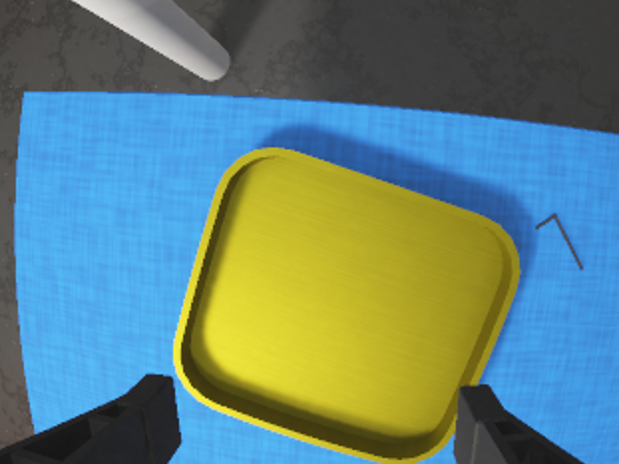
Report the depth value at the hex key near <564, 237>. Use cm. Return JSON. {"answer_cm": 40}
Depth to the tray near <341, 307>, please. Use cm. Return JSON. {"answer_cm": 43}
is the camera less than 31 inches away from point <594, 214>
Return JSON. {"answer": true}
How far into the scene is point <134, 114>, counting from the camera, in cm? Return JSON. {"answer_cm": 44}
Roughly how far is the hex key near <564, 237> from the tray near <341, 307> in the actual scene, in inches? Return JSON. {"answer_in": 9}
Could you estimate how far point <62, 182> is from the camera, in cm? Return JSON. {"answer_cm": 46}
